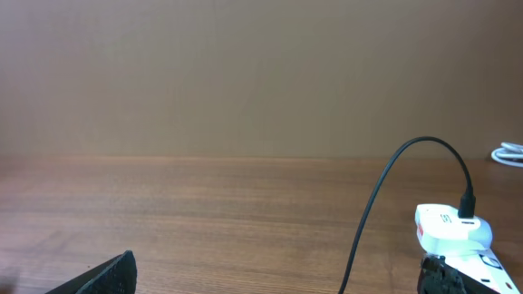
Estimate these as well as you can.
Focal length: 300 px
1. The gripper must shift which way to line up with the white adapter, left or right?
right
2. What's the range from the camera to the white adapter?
roughly 0.304 metres
